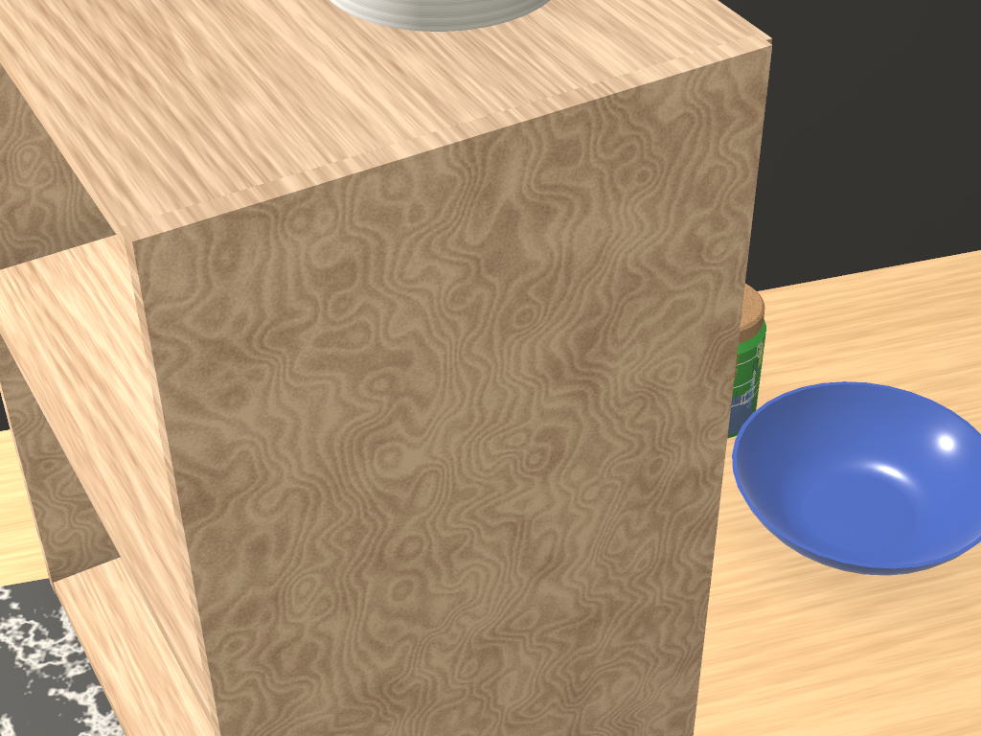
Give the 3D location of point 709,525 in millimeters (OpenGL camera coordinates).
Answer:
(103, -74, -779)

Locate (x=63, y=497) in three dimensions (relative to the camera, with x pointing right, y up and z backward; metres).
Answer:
(-0.272, -0.083, -1.054)

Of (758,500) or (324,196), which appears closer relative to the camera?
(324,196)

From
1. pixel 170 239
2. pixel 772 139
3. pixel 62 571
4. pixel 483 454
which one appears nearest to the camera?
pixel 170 239

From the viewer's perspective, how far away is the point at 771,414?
3.841 feet

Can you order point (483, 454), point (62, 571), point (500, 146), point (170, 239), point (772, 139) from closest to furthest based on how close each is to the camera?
1. point (170, 239)
2. point (500, 146)
3. point (483, 454)
4. point (62, 571)
5. point (772, 139)

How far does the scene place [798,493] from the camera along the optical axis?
1.158 metres

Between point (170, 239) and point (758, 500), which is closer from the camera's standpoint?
point (170, 239)

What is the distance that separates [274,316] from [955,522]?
68.5cm

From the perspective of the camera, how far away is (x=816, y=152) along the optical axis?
1.523 metres

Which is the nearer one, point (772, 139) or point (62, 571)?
point (62, 571)

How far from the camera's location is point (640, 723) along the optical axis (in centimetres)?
85.0

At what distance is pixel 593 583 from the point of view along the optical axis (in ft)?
2.487

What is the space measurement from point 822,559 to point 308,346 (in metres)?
0.564

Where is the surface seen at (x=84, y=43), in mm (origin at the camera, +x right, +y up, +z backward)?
(-153, 122, -624)

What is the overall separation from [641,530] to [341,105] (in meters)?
0.264

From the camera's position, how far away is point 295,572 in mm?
652

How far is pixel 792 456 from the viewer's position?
46.24 inches

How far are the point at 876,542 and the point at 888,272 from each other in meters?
0.317

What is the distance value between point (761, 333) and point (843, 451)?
106mm

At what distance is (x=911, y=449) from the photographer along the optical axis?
3.852 feet

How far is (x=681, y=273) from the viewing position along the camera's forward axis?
666 mm

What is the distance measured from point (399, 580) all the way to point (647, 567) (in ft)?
0.460
